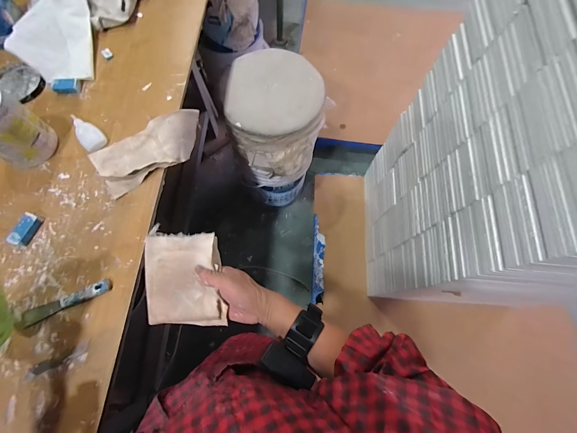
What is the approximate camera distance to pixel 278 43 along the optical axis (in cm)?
158.2

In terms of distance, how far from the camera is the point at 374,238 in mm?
1038

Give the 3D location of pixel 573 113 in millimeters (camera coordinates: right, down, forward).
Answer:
(350, -126, 349)

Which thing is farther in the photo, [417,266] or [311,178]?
[311,178]

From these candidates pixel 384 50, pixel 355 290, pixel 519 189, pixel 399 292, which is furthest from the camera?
pixel 384 50

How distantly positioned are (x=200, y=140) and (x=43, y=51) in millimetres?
589

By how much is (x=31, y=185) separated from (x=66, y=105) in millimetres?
181

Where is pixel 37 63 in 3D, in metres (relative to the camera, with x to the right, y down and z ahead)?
(-0.525, -0.321, 0.595)

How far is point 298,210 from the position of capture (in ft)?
4.407

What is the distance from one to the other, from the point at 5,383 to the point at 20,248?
0.206 meters

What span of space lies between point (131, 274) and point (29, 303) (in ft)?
0.538

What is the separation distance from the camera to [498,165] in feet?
1.523

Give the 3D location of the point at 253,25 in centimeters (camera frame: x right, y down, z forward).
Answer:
(-14.1, -75.9, 113.0)

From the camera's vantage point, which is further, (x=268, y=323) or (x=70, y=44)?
(x=70, y=44)

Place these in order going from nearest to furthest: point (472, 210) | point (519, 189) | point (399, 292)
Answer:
point (519, 189) → point (472, 210) → point (399, 292)

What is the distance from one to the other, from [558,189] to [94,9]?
0.945 metres

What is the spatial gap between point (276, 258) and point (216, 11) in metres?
0.976

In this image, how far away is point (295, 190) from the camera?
47.63 inches

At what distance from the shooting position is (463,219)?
542 millimetres

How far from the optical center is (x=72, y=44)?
0.625 m

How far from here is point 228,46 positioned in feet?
3.823

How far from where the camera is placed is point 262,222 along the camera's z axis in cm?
130.3

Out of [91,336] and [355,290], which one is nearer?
[91,336]
